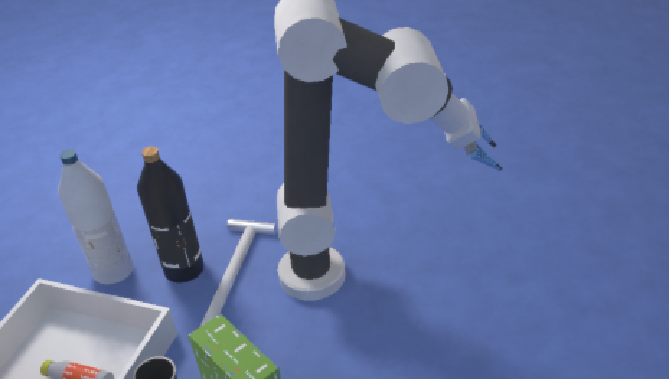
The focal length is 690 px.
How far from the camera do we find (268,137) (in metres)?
1.869

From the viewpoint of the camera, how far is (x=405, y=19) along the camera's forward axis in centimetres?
236.5

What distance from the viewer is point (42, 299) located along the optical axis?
1395 mm

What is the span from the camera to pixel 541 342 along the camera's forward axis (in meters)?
1.284

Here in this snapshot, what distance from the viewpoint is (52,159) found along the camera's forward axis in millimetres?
1850

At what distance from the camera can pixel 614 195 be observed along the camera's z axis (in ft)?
5.251

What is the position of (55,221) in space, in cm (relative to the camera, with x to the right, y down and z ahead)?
(-66.5, 7.6, 164.8)

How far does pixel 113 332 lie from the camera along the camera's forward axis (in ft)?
4.466

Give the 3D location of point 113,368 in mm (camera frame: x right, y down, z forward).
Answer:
(-420, 339, 1291)

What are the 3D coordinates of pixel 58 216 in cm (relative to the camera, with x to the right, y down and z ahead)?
(-66.2, 6.7, 166.0)

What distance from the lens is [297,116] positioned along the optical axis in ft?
3.818

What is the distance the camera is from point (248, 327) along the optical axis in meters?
1.353
